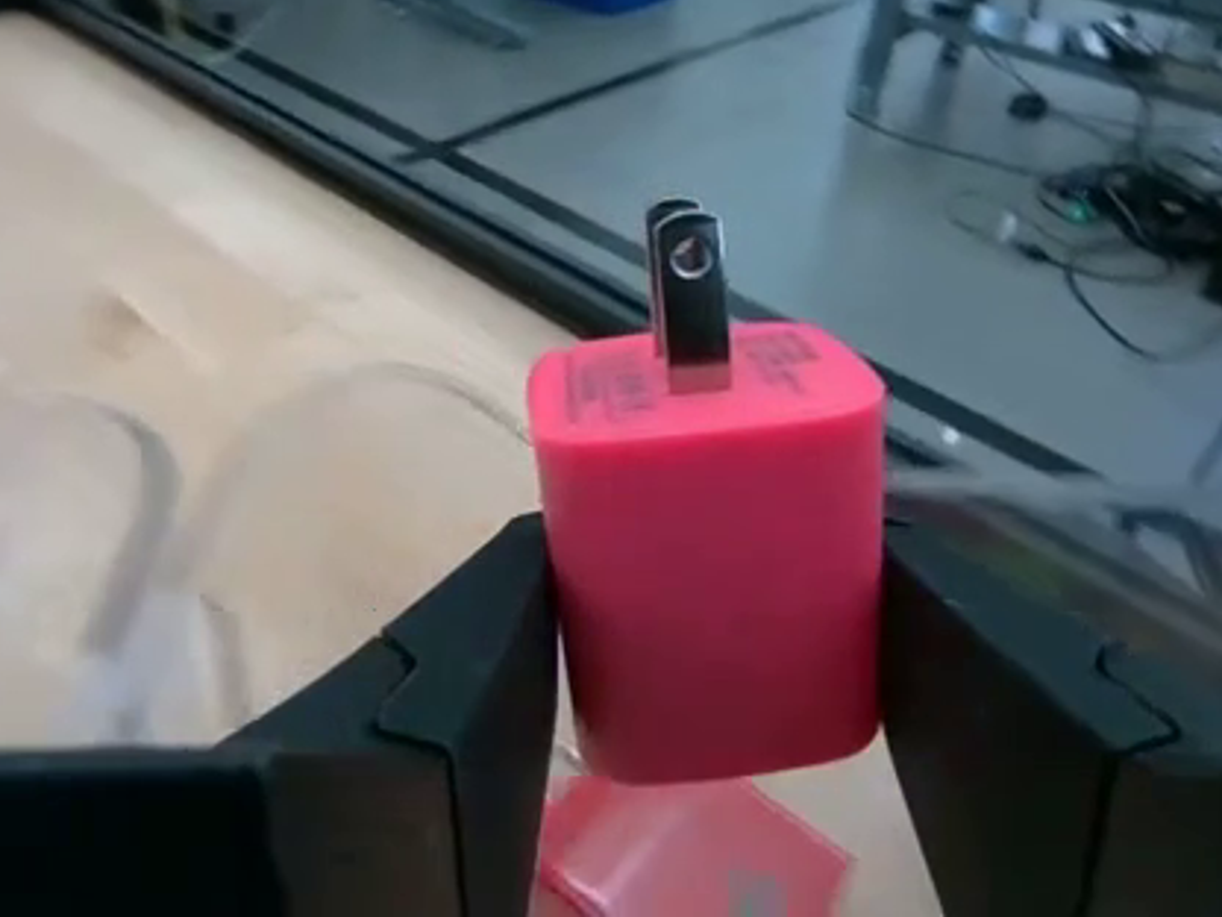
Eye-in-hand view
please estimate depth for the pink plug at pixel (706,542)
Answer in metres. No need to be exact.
About 0.09 m.

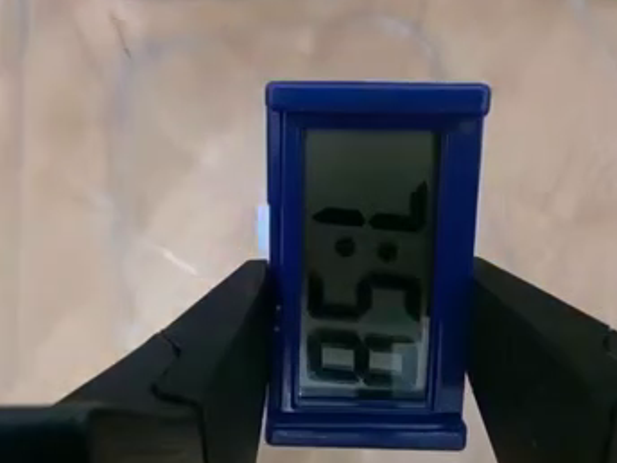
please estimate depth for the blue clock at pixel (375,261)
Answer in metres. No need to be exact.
About 0.10 m.

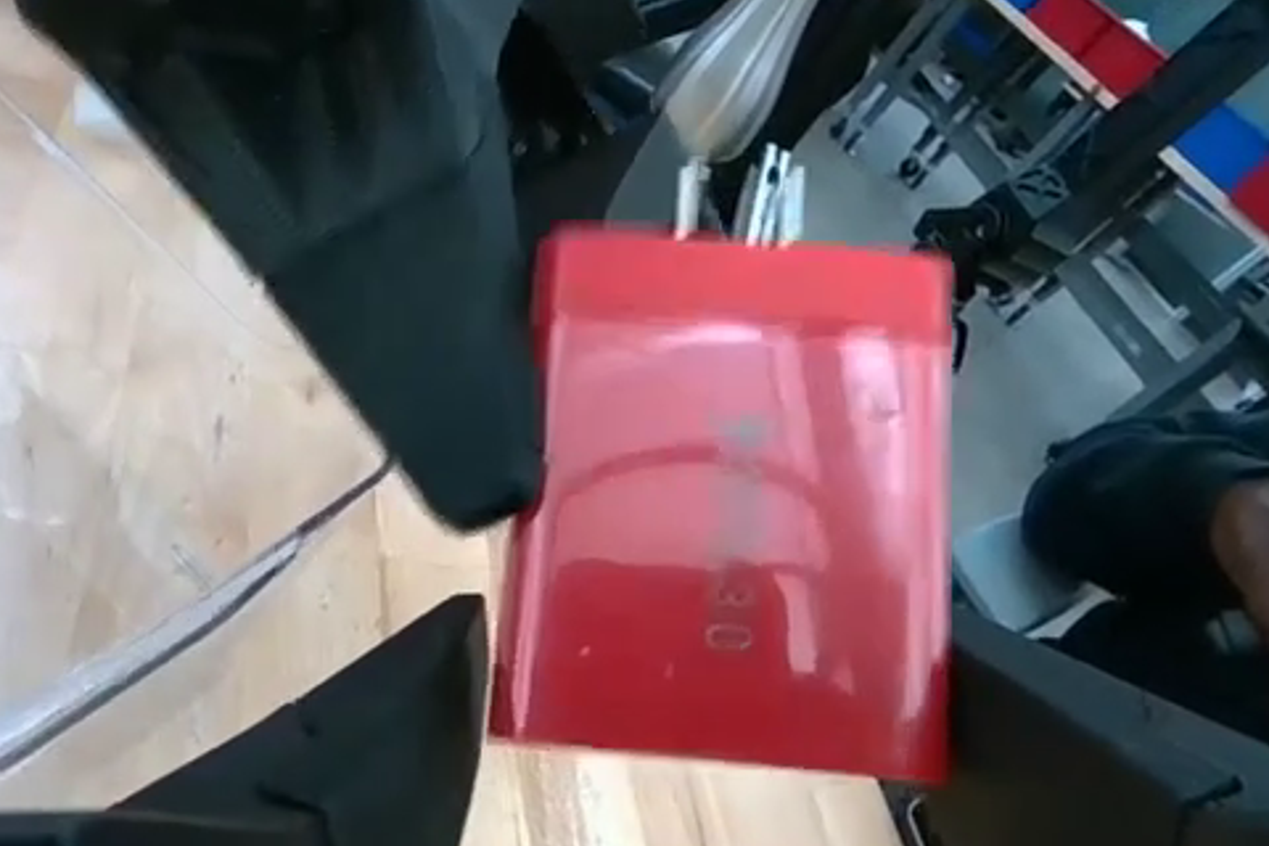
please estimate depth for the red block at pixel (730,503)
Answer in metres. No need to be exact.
About 0.09 m.

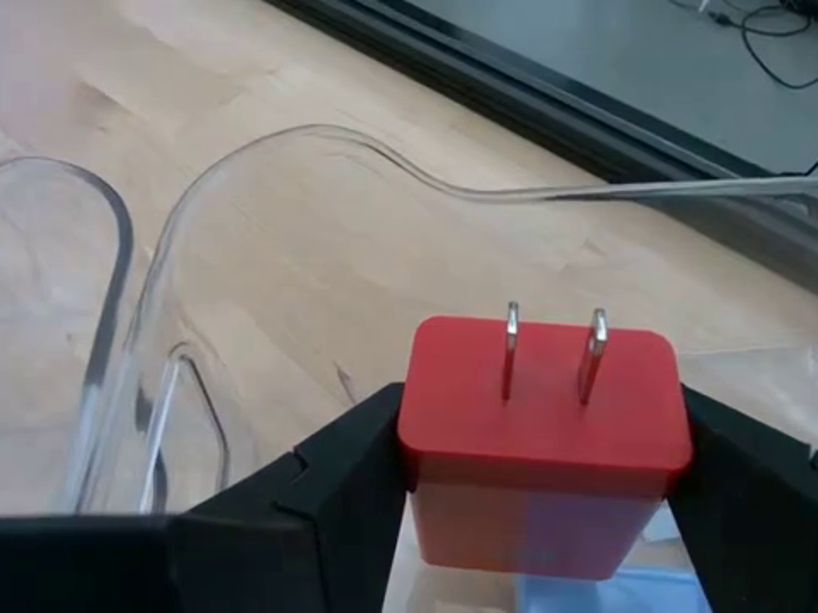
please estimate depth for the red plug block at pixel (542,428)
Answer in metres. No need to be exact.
About 0.08 m.

